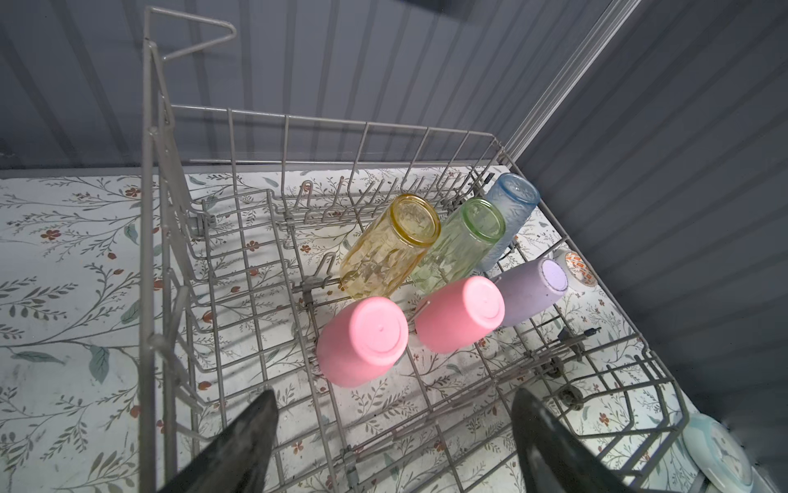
To guide a person at the camera from the pink cup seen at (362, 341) to the lilac tumbler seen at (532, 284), do I say go left or right?
right
In a left-right flipped copy of this picture, which side would the lilac tumbler be on relative to the pink cup, right or left?
left
Suppose we store range-from-camera for the pink cup and the lilac tumbler. Which gets the maximum of the two ranges, the pink cup or the lilac tumbler?
the lilac tumbler
Would a student be correct in claiming the camera is closer to the lilac tumbler than to the pink cup?
no
